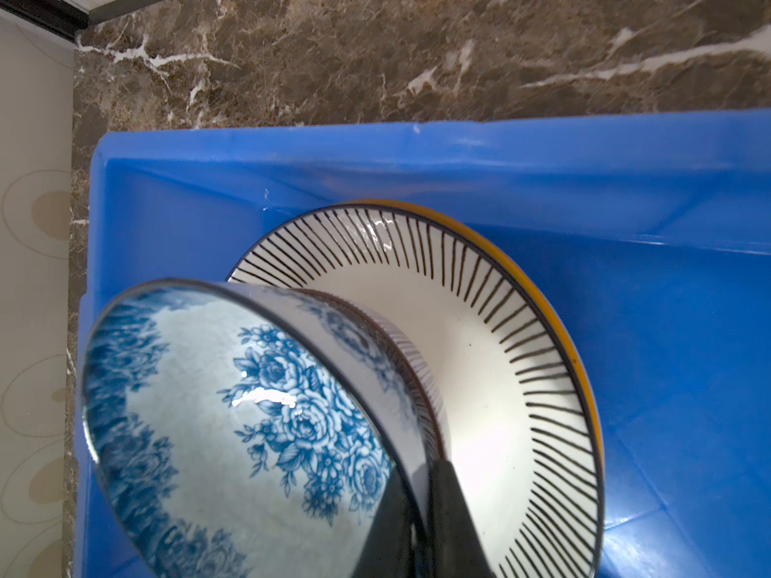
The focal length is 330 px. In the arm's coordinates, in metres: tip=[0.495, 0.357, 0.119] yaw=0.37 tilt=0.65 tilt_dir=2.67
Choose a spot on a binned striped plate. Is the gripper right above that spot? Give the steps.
Binned striped plate: pixel (385, 254)
Spot straight below the gripper: (482, 409)
Gap right in the picture ≈ -0.040 m
Gap up in the picture ≈ 0.067 m
Picture right, in the arm's axes = (cos(yaw), sin(yaw)) = (cos(0.37), sin(0.37)) = (0.932, 0.362)
Picture up, in the arm's axes = (-sin(yaw), cos(yaw)) = (-0.362, 0.932)
Move = gap right × picture right + gap up × picture up = -0.040 × (0.932, 0.362) + 0.067 × (-0.362, 0.932) = (-0.062, 0.048) m
Target = tip + move = (0.495, 0.357) + (-0.062, 0.048) = (0.433, 0.405) m
Length of the move = √((-0.062)² + 0.048²) = 0.078 m
Lined up (within 0.02 m)? 0.078 ≥ 0.02, so no
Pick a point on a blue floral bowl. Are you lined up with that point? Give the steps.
Blue floral bowl: pixel (258, 410)
Spot straight below the gripper: (482, 409)
Gap right in the picture ≈ -0.085 m
Gap up in the picture ≈ 0.003 m
Picture right, in the arm's axes = (cos(yaw), sin(yaw)) = (cos(0.37), sin(0.37)) = (0.932, 0.362)
Picture up, in the arm's axes = (-sin(yaw), cos(yaw)) = (-0.362, 0.932)
Move = gap right × picture right + gap up × picture up = -0.085 × (0.932, 0.362) + 0.003 × (-0.362, 0.932) = (-0.080, -0.028) m
Target = tip + move = (0.495, 0.357) + (-0.080, -0.028) = (0.415, 0.329) m
Length of the move = √((-0.080)² + (-0.028)²) = 0.085 m
Lined up (within 0.02 m)? 0.085 ≥ 0.02, so no
